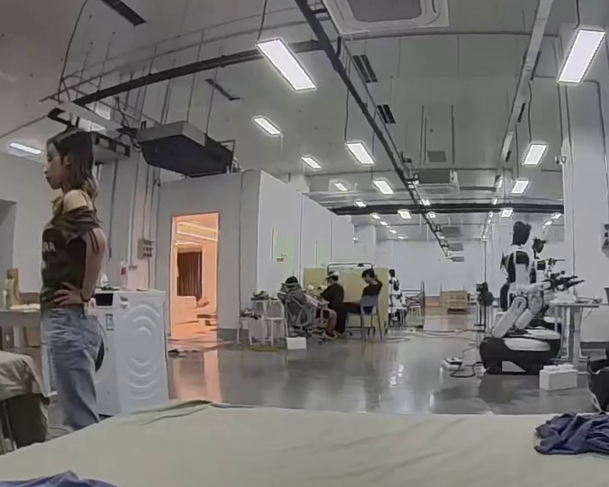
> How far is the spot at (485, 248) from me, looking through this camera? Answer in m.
7.474 m, roughly.
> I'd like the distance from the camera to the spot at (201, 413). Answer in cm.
125.6 cm or so.
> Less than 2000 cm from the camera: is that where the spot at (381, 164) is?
Yes
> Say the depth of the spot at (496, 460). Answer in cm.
That's 73.7 cm.
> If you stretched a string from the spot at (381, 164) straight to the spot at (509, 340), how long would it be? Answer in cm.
About 563.7 cm.
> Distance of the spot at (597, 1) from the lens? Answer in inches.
Its depth is about 189.9 in.
